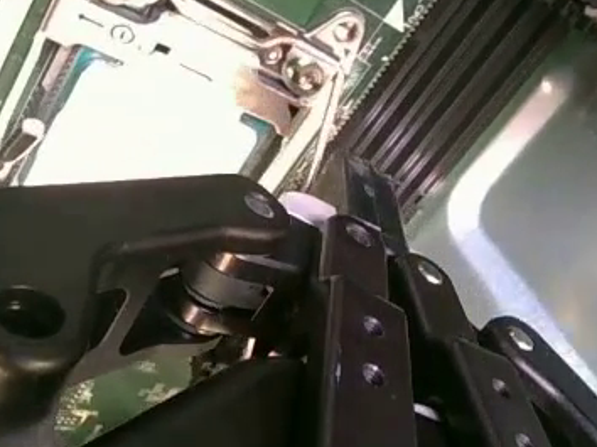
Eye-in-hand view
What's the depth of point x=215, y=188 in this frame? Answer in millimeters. 108 millimetres
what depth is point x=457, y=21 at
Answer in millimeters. 161 millimetres
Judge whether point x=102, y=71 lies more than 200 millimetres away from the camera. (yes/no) no
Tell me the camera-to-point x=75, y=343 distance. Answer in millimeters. 70 millimetres
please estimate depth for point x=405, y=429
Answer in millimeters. 76 millimetres
